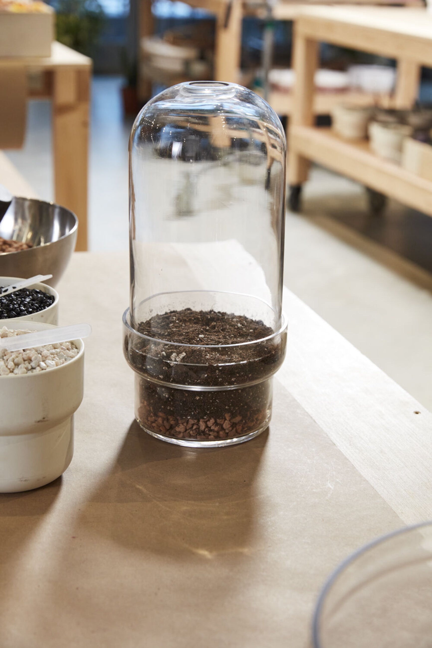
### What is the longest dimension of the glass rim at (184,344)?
11.3cm.

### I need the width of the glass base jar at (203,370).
11.7cm.

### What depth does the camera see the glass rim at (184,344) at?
82.8cm.

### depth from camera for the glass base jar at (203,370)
81.4cm.

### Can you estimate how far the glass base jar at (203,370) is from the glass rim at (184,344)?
2.7cm.

